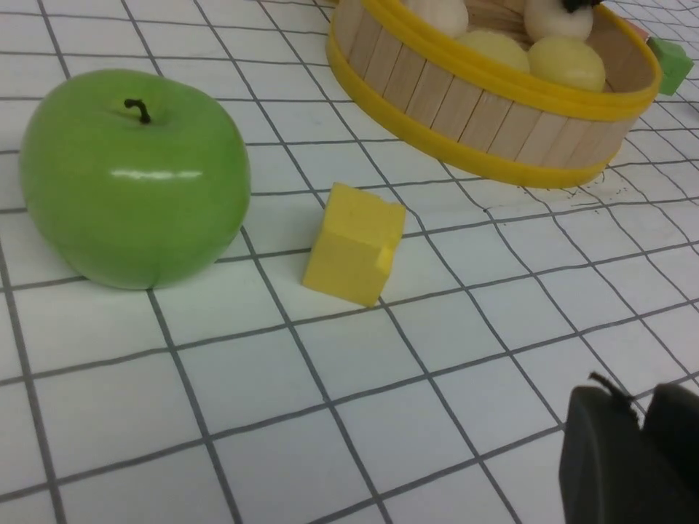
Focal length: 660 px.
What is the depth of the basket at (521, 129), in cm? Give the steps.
True size ≈ 18.9 cm
Opposite edges: (345, 90), (654, 98)
Apparent size = sqrt((654 - 345)^2 + (98 - 90)^2) = 309 px
Depth = focal length * true size / apparent size = 660 * 18.9 / 309 = 40.4 cm
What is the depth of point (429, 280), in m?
0.313
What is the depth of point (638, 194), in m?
0.441
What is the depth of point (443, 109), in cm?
37.1
